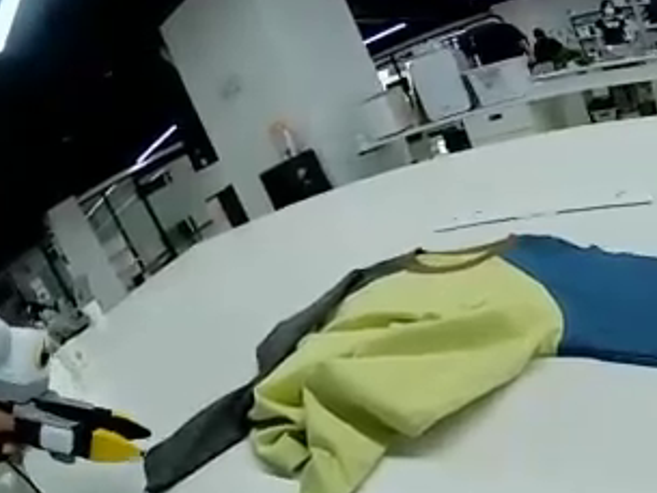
distance between the dark sleeve near (216,416) and pixel (164,246):
563.1 cm.
depth reading for pixel (582,102):
392.0 cm.
estimated 3D distance, pixel (565,390) to pixel (576,399):
1.1 cm.
straight-line distance pixel (201,257) to pixel (582,102):
409.3 cm.
the dark sleeve near (216,416) distance to camera:
37.7 cm.
pixel (474,85) depth (from camera):
230.7 cm.
